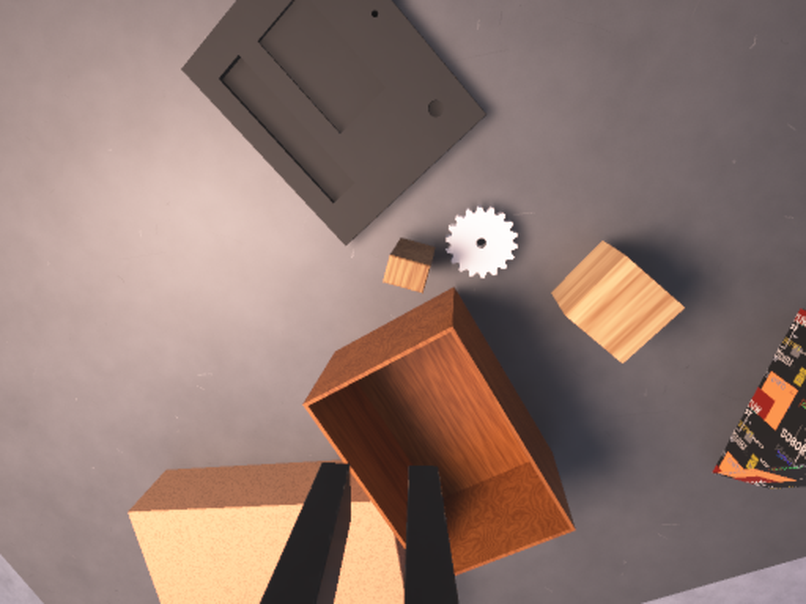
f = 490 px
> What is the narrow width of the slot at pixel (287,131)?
~2 cm
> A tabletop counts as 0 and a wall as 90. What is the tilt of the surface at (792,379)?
~90°
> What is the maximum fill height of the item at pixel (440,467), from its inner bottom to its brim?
~8 cm
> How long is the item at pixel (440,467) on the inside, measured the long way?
~16 cm
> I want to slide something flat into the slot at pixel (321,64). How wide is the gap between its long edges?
~4 cm
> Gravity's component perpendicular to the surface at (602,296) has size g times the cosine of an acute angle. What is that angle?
~0°
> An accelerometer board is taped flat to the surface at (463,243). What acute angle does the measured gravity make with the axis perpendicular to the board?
~0°
